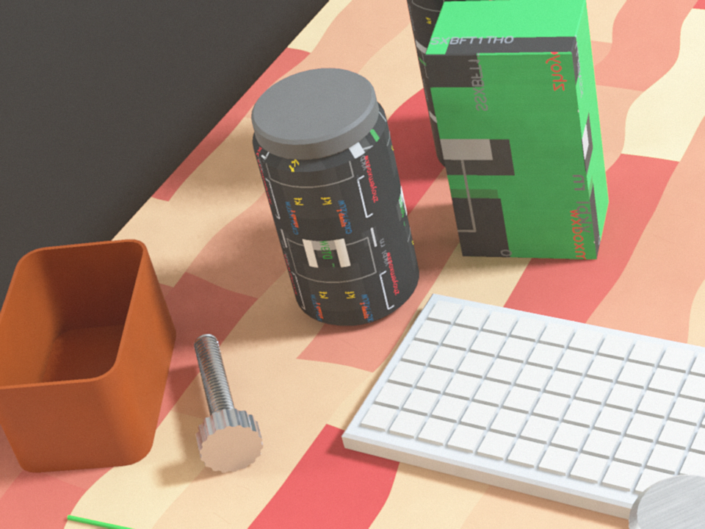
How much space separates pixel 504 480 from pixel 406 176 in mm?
310

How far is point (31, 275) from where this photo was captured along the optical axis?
1.078 metres

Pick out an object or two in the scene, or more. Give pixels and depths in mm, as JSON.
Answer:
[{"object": "bolt", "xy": [225, 425], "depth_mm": 971}, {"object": "box", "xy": [520, 127], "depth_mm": 1019}]

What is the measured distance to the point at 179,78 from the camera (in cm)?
177.2

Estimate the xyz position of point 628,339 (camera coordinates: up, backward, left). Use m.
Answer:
(-0.045, -0.992, -0.166)

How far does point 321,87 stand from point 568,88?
0.150 meters

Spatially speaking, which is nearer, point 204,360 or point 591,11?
point 204,360

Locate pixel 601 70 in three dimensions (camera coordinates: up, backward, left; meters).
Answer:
(0.145, -1.234, -0.186)

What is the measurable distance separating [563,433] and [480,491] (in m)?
0.058

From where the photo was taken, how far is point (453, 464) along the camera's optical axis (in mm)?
950

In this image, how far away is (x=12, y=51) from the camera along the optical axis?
5.048 ft

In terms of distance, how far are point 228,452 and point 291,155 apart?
0.594 ft

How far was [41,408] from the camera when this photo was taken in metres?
0.986

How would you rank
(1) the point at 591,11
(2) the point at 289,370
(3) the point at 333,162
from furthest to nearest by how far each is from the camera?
(1) the point at 591,11
(2) the point at 289,370
(3) the point at 333,162

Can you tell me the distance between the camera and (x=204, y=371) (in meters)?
1.029

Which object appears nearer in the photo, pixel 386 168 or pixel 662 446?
pixel 662 446

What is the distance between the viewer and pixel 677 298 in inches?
40.77

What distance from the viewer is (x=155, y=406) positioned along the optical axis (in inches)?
40.84
